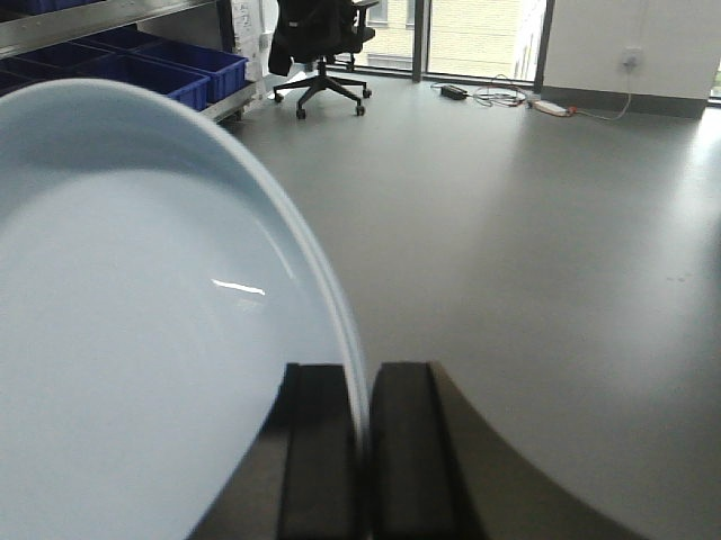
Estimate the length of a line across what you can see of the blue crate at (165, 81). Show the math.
Real size ≈ 53.0 cm
Opposite edges: (97, 60), (206, 94)
Apparent size = √((206 - 97)² + (94 - 60)²) = 114 px
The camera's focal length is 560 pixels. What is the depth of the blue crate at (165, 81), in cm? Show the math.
Depth = focal length × real size / apparent size = 560 × 53.0 / 114 = 260.4 cm
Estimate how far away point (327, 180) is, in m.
2.586
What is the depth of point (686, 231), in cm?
216.2
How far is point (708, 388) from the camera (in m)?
1.462
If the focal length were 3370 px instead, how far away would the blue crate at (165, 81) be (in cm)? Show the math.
Depth = focal length × real size / apparent size = 3370 × 53.0 / 114 = 1566.8 cm
